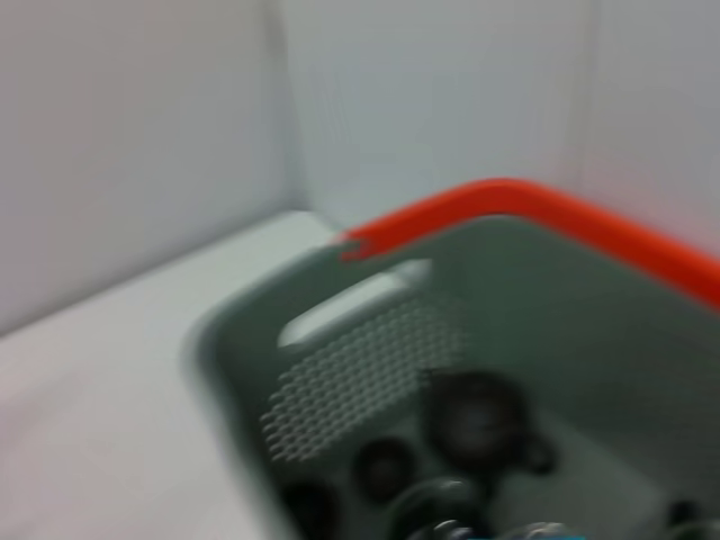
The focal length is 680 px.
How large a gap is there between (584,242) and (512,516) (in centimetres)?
20.0

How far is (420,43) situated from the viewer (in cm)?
54.1

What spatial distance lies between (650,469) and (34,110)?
2.014 ft

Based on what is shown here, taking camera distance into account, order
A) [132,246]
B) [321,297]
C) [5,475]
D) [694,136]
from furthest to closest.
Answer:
[132,246] → [5,475] → [321,297] → [694,136]

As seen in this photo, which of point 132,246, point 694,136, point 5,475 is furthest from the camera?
point 132,246

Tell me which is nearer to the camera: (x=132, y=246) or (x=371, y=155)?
(x=371, y=155)

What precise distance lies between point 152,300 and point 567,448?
17.59 inches

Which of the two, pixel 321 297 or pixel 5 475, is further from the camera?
pixel 5 475

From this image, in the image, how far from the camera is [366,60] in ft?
2.000

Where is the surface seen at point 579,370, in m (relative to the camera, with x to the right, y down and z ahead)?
(0.154, 0.071, 0.495)

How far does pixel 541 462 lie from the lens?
502 mm

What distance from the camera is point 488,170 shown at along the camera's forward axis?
53.5 cm

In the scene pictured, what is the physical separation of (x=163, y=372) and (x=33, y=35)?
1.074ft

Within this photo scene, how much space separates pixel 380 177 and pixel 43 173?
1.105 feet

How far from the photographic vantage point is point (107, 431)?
0.595 m

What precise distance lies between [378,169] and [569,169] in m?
0.243

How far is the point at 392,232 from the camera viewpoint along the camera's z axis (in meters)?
0.456

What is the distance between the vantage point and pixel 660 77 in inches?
15.06

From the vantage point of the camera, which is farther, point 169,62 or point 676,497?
point 169,62

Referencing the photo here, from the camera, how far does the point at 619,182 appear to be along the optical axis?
1.434 feet

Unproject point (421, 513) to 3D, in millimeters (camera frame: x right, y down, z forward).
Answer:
(37, 166, 471)

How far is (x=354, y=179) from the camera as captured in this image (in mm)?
721

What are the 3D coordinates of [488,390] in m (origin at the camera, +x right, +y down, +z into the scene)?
(0.089, 0.087, 0.500)
